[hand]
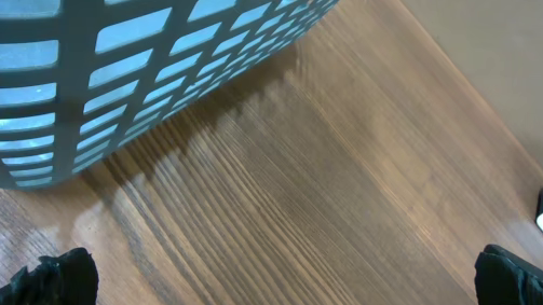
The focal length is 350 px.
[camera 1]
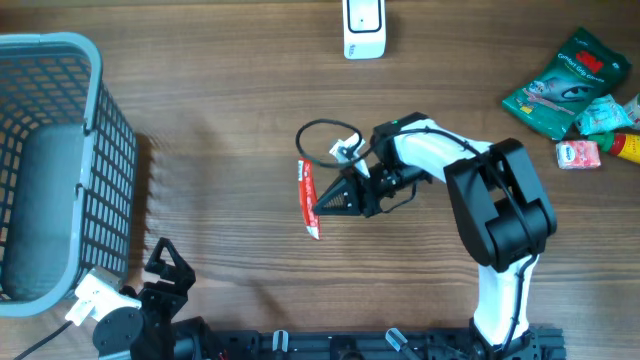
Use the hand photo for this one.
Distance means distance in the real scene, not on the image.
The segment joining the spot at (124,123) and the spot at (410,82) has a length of 45 cm.
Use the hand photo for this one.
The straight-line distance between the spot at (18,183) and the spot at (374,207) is 32 cm.
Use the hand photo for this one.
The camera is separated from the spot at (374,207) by 39 cm.
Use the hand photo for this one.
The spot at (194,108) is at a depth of 33 cm.
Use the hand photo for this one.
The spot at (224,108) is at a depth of 35 cm.
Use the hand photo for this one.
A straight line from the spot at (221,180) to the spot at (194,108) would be 7 cm long.
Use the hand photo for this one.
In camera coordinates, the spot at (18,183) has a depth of 21 cm.
